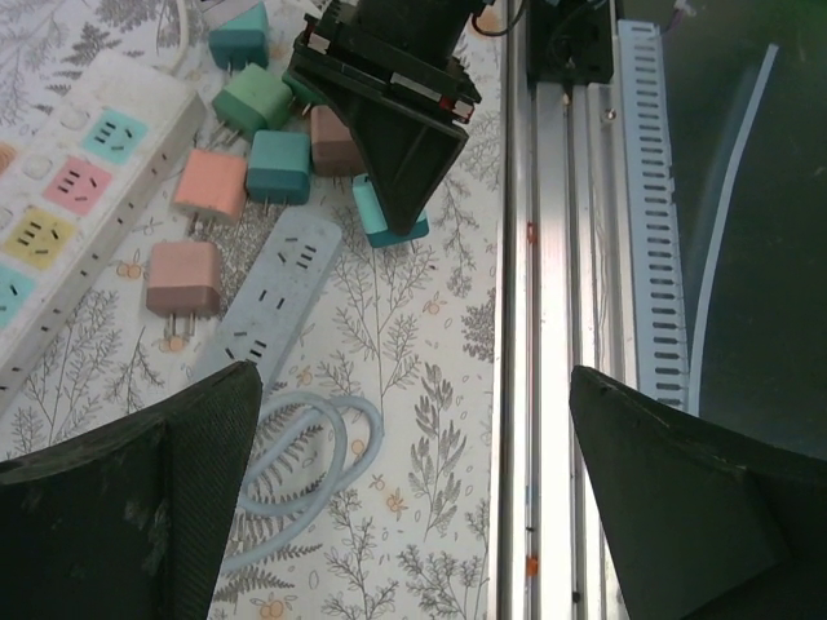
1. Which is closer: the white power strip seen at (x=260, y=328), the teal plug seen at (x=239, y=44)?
the white power strip
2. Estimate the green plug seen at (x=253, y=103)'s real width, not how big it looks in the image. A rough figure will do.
0.05 m
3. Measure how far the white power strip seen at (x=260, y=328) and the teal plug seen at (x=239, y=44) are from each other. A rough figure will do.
0.22 m
